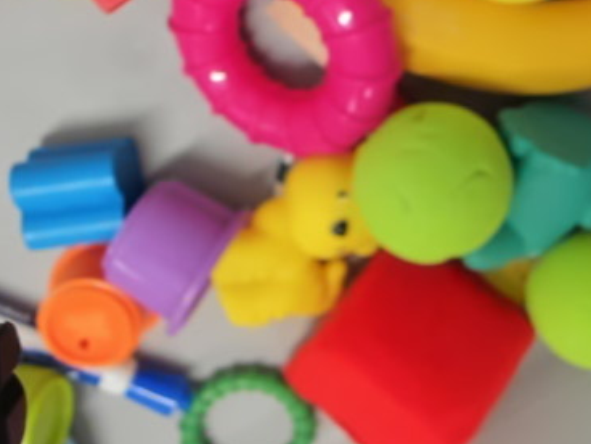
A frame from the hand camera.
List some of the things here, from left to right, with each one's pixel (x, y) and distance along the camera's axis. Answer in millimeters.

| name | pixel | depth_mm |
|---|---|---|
| purple cup | [166, 250] | 312 |
| green ball | [434, 184] | 284 |

